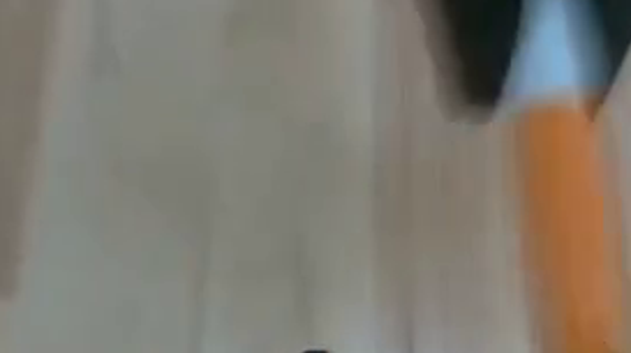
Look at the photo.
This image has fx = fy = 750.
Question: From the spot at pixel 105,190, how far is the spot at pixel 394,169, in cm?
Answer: 7.6 cm.

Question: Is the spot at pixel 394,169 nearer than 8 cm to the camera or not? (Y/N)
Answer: N.

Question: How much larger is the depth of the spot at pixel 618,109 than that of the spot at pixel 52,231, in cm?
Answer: 4.3 cm.

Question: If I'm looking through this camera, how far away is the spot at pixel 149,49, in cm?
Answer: 21.2 cm.

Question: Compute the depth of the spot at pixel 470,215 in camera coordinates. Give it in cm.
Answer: 20.9 cm.

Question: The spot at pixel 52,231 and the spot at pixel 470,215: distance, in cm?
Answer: 10.9 cm.

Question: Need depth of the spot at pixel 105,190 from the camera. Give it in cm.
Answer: 19.5 cm.

